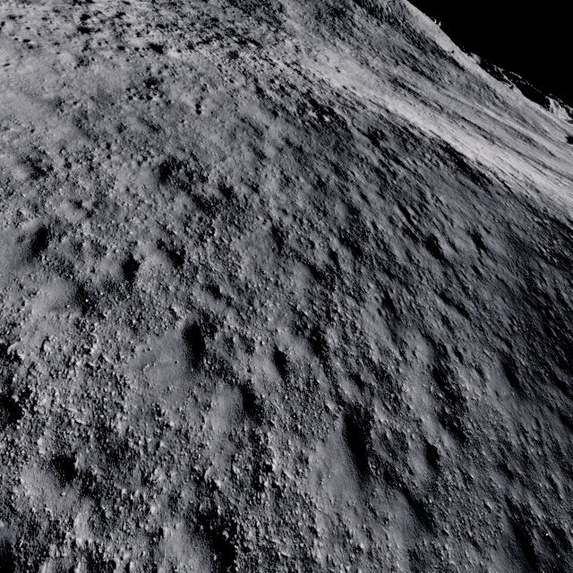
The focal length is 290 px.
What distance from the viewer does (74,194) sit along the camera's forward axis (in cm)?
733

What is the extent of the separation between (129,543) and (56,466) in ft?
5.33

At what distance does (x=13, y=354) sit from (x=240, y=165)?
8477 millimetres

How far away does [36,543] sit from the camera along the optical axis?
3.99 meters

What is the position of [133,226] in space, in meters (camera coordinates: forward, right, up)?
(7.42, -3.95, 1.56)

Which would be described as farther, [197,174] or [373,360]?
[197,174]

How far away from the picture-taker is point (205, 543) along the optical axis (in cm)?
457

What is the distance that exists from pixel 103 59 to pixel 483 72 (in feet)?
286

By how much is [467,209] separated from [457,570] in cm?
1394

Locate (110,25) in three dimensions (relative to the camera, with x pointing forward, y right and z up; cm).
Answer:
(1472, -904, 1341)

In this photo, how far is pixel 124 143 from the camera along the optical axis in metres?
9.12

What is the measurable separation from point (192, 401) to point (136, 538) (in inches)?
81.3

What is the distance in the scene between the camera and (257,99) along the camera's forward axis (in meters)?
14.6

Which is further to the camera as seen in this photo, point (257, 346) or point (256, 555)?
point (257, 346)

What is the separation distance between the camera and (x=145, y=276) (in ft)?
22.1

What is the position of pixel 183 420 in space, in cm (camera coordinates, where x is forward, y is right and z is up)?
(540, -193, -252)

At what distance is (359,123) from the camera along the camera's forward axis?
1753 centimetres

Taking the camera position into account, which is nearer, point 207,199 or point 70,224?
point 70,224

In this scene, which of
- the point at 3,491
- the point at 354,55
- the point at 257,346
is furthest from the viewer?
the point at 354,55

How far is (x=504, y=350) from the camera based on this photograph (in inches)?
361

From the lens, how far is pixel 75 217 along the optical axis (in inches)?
275

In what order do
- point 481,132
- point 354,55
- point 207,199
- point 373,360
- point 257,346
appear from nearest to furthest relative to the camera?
1. point 257,346
2. point 373,360
3. point 207,199
4. point 481,132
5. point 354,55

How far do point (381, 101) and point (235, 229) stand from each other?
23.9 meters
